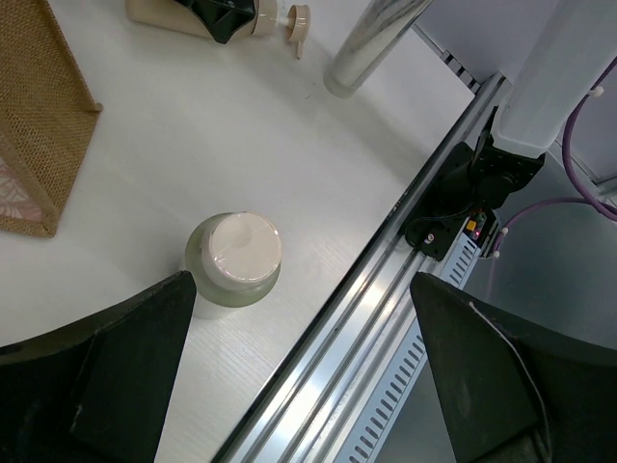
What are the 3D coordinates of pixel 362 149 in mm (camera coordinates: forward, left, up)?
(501, -71, 115)

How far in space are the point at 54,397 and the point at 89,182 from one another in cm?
33.8

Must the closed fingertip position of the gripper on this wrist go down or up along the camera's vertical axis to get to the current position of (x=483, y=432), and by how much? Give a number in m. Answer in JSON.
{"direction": "down", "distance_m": 0.030}

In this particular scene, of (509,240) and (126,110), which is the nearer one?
(126,110)

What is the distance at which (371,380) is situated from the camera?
413 millimetres

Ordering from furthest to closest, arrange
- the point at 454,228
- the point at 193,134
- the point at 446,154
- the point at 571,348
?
1. the point at 446,154
2. the point at 454,228
3. the point at 193,134
4. the point at 571,348

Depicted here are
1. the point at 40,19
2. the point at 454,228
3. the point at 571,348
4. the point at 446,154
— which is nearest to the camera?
the point at 571,348

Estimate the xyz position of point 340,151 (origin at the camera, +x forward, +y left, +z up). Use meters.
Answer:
(0.485, -0.040, 0.107)

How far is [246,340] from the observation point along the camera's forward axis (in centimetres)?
37.2

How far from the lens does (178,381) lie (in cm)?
33.8

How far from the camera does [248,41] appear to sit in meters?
0.475

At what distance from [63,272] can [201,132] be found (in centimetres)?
19.6

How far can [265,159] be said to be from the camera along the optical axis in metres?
0.438

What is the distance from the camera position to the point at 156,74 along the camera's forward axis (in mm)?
413

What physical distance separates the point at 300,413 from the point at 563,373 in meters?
0.350

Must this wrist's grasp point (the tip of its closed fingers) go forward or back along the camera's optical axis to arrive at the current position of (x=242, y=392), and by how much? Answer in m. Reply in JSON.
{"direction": "forward", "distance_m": 0.208}

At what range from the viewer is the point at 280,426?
0.362 metres

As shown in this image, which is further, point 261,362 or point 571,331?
point 571,331

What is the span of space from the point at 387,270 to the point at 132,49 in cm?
38.5

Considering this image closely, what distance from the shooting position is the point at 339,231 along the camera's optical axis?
1.479ft

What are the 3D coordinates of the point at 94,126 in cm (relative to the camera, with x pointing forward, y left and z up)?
(36.6, 21.1, 10.6)

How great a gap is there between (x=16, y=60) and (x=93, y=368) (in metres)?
0.289

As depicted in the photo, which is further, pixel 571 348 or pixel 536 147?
pixel 536 147

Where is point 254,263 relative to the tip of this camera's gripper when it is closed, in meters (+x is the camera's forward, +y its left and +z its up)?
(0.085, 0.033, 0.001)

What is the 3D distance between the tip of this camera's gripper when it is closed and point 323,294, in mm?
275

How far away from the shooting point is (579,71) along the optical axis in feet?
0.992

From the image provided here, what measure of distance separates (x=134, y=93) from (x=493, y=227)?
507 millimetres
